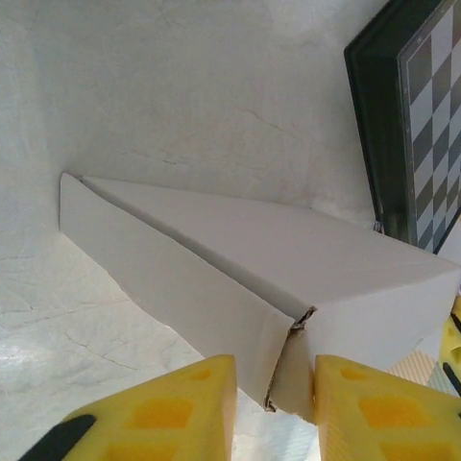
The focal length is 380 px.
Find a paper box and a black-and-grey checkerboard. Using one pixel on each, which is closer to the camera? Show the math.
Paper box: pixel (291, 283), depth ≈ 10.4 cm
Black-and-grey checkerboard: pixel (415, 61), depth ≈ 28.5 cm
Comparison: 10.4 < 28.5
Closer: paper box
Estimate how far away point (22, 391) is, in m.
0.181
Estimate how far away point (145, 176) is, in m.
0.192
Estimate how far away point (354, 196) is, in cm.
37.8
